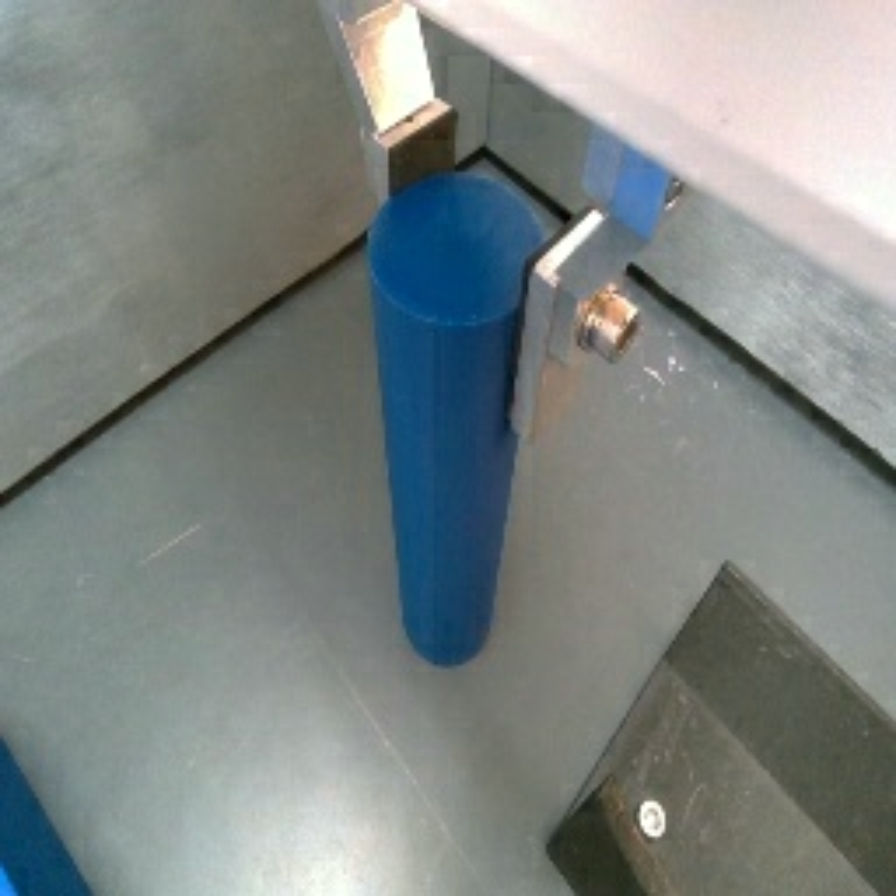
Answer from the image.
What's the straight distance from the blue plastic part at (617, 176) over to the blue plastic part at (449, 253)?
4.3 centimetres
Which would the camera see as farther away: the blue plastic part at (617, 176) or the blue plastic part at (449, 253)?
the blue plastic part at (449, 253)
